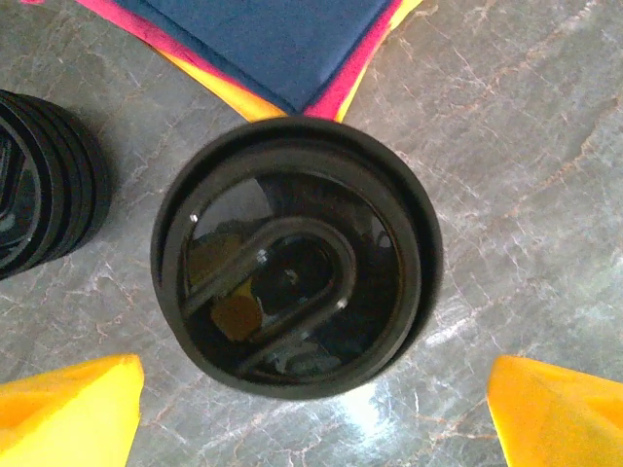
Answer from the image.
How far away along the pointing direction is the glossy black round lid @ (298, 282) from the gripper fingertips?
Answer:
Around 0.7 inches to go.
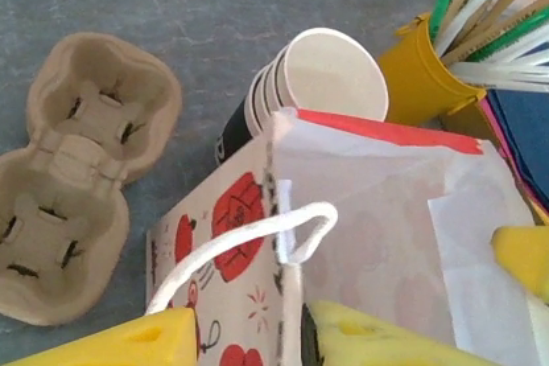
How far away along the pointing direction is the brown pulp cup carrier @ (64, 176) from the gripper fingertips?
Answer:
Around 9.4 inches to go.
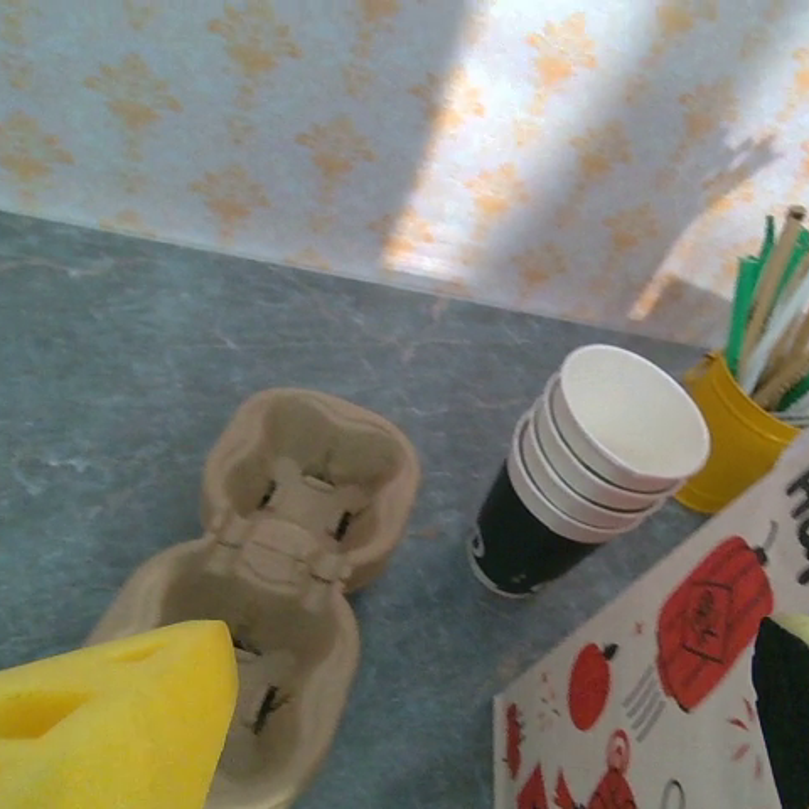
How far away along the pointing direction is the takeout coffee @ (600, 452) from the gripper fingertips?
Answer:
Around 7.9 inches to go.
